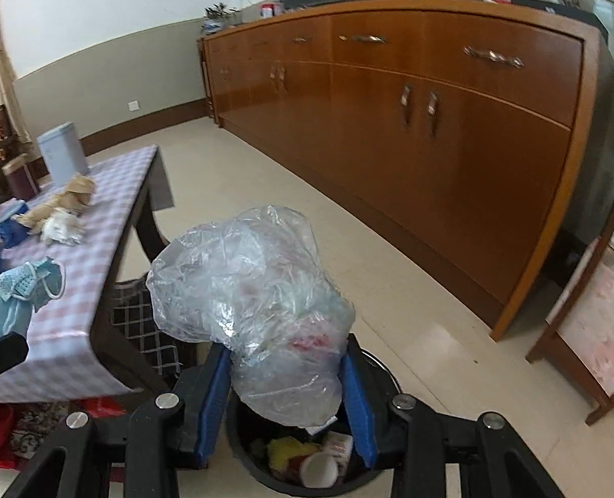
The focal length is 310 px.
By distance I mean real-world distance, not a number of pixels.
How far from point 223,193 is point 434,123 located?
995 millimetres

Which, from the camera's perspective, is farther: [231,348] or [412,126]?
[412,126]

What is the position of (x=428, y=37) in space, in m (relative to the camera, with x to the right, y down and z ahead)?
(0.292, -0.494, 0.560)

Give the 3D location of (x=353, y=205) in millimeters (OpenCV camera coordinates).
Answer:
(173, -163, 1143)

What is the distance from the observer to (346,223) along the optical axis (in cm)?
113.3

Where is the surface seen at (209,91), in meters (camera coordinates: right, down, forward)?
(-0.792, -1.333, 2.265)

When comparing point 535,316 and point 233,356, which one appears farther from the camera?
point 535,316

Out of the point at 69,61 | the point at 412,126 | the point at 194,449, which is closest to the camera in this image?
the point at 194,449

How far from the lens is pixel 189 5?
1959mm

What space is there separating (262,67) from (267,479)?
1543 mm

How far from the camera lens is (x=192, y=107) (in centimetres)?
254.4

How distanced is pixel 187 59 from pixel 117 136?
0.939 m

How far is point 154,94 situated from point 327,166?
2.083 m

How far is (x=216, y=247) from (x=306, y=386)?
0.059 m

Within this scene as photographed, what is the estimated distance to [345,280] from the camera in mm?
908

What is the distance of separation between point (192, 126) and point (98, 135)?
2.922 ft

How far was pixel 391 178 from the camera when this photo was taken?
895mm

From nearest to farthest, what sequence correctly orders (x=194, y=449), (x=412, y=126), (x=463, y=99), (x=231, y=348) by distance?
(x=194, y=449) < (x=231, y=348) < (x=463, y=99) < (x=412, y=126)

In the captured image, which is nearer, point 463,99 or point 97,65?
point 463,99

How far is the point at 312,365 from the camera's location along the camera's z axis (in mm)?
97

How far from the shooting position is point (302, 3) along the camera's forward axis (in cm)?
123.2

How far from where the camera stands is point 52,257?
0.304m

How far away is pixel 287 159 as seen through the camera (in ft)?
4.872
